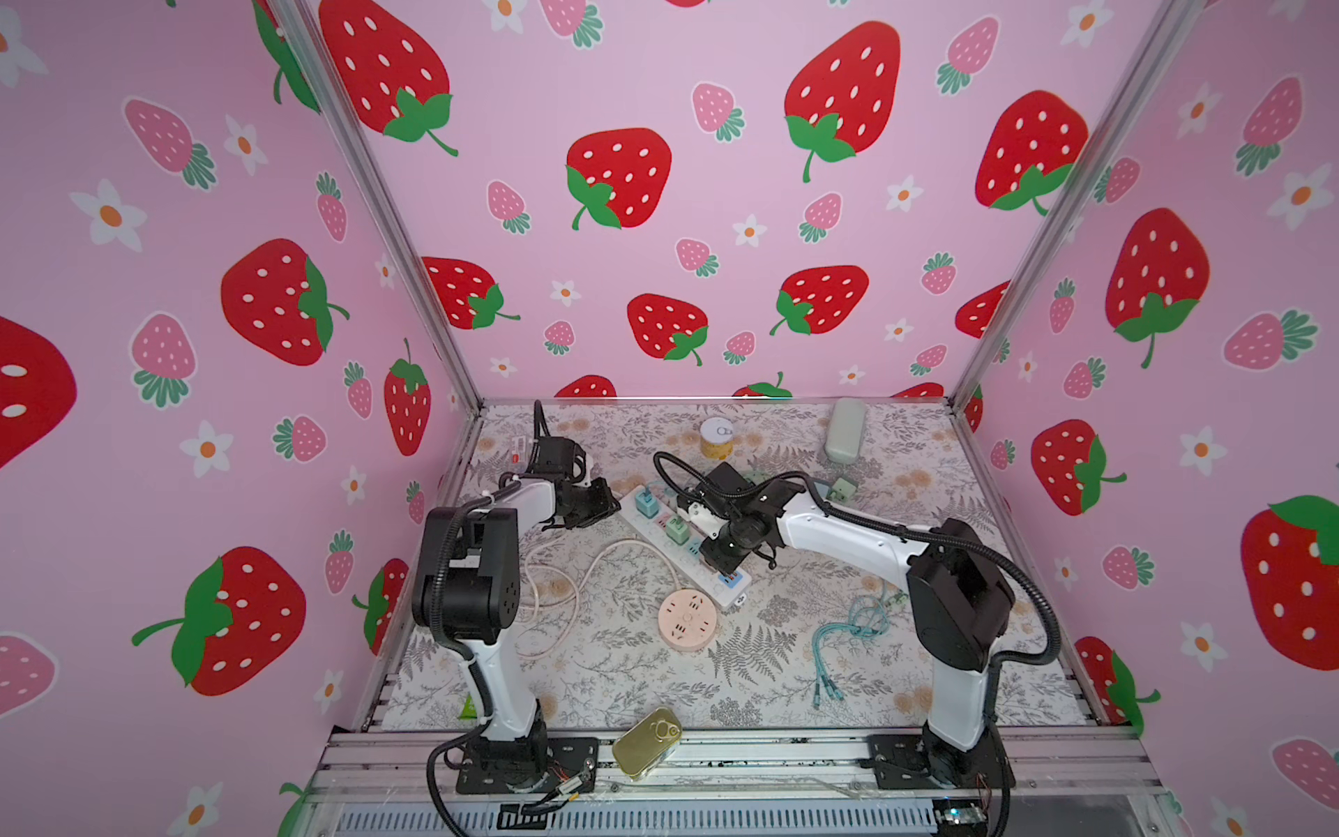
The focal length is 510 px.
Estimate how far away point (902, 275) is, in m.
1.035
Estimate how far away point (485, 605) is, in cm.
51.8
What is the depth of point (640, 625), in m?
0.898
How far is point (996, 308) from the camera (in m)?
1.081
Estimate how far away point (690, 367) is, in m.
1.202
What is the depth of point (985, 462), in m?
1.183
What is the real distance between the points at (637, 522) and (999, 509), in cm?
77.8
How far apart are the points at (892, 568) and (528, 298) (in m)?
0.886
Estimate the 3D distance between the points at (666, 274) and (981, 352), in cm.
73.4
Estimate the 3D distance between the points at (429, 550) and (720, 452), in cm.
67.3
